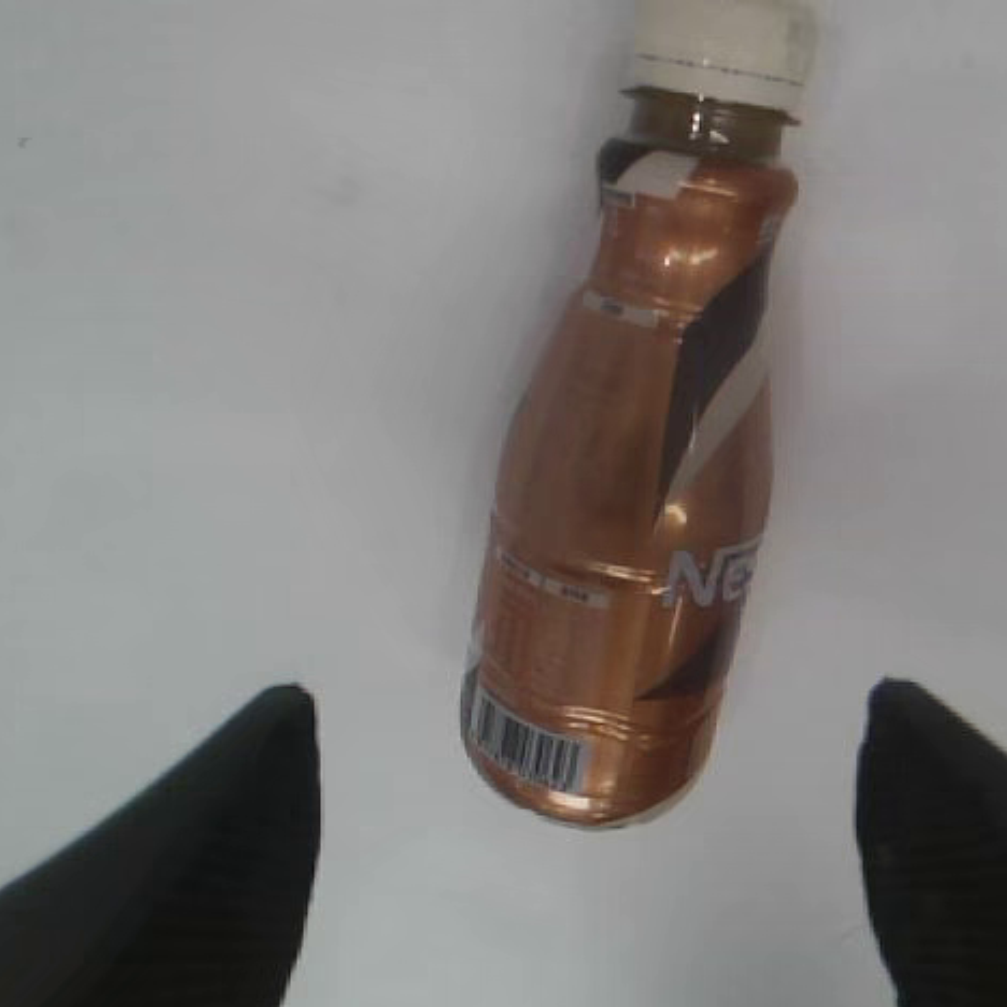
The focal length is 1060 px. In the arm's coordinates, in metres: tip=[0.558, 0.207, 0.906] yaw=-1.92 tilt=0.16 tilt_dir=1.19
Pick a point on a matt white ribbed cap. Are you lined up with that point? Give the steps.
Matt white ribbed cap: at (741, 52)
Where the gripper would land: (652, 497)
Gap right in the picture ≈ 0.012 m
Gap up in the picture ≈ 0.077 m
Picture right, in the arm's axes = (cos(yaw), sin(yaw)) = (cos(-1.92), sin(-1.92)) = (-0.342, -0.940)
Picture up, in the arm's axes = (-sin(yaw), cos(yaw)) = (0.940, -0.342)
Move = gap right × picture right + gap up × picture up = 0.012 × (-0.342, -0.940) + 0.077 × (0.940, -0.342) = (0.068, -0.038) m
Target = tip + move = (0.558, 0.207) + (0.068, -0.038) = (0.626, 0.169) m
Distance to move = √(0.068² + (-0.038)²) = 0.078 m
Lined up (within 0.02 m)? 0.078 ≥ 0.02, so no
